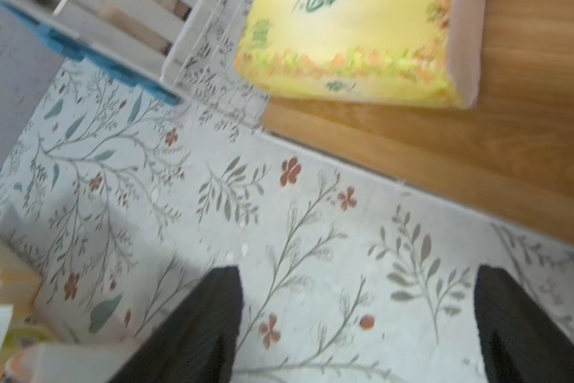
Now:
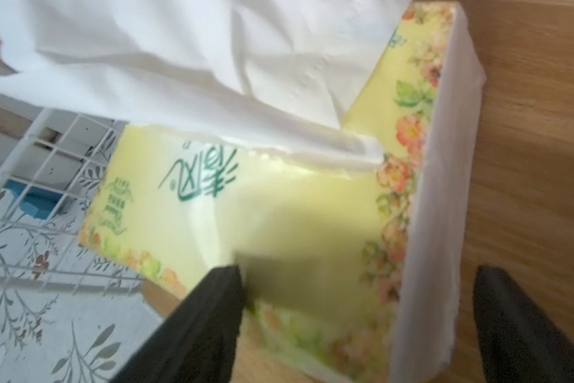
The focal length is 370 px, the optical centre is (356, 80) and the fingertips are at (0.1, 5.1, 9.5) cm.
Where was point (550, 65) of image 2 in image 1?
out of view
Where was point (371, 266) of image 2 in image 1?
[432, 14]
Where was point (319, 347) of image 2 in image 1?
[407, 56]
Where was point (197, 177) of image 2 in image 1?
out of view
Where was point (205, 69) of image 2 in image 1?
out of view
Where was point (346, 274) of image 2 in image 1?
[418, 20]
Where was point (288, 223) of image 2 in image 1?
[380, 6]
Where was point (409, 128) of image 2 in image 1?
out of view
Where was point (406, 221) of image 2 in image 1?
out of view
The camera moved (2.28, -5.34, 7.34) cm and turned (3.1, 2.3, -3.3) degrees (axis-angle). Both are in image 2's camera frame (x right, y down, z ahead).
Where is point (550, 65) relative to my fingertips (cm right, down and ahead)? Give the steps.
In image 1: out of view, so can't triangulate
Depth by eye ≈ 14.1 cm
Right of the camera = (x - centre x) * depth / focal length = (550 - 356) * 14.1 / 370 = 7.4 cm
Down from the camera = (y - centre y) * depth / focal length = (65 - 80) * 14.1 / 370 = -0.6 cm
Offset = (right, down, depth) - fingertips = (7.4, -0.6, 14.1) - (0.1, 5.1, 9.5) = (7.3, -5.7, 4.6) cm
Would closing now pinch that exact spot? no
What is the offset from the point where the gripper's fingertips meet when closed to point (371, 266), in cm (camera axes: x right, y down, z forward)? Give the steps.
In image 1: (432, 14)
Lens distortion: small, but non-square pixels can throw off triangulation
Depth by eye ≈ 8.2 cm
Right of the camera ≈ 0.3 cm
Down from the camera ≈ 3.8 cm
Offset = (right, down, depth) - fingertips = (0.3, 3.8, 8.2) - (0.1, 5.1, 9.5) = (0.2, -1.3, -1.3) cm
Would closing now pinch that exact spot? maybe
